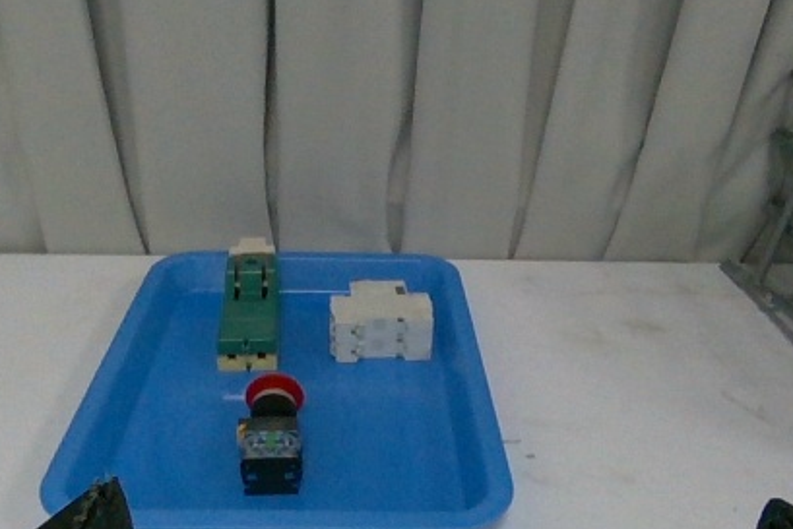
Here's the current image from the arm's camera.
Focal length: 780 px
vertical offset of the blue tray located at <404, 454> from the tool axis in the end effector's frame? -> It's 24.9 centimetres down.
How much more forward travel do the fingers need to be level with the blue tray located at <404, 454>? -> 31.4 centimetres in the pointing direction.
